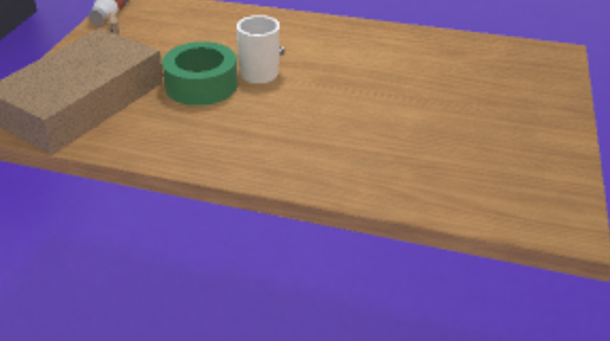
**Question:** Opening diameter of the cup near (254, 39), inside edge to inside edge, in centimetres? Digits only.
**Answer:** 5.8

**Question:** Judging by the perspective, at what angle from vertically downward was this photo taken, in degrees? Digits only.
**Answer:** 51

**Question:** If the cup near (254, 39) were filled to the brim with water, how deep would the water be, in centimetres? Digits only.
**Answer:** 8.3

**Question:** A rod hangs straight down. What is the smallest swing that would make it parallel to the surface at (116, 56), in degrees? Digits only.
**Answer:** 90

